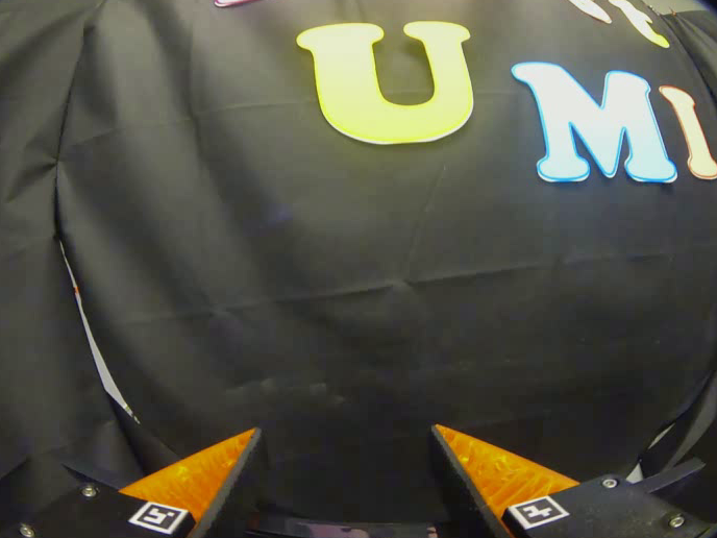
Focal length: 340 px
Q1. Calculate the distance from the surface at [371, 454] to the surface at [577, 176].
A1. The distance of the surface at [371, 454] from the surface at [577, 176] is about 799 mm.

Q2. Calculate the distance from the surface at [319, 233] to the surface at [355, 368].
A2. The distance of the surface at [319, 233] from the surface at [355, 368] is about 296 mm.

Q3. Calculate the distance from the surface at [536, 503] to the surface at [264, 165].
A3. The distance of the surface at [536, 503] from the surface at [264, 165] is about 601 mm.

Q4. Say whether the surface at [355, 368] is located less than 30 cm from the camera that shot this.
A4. no

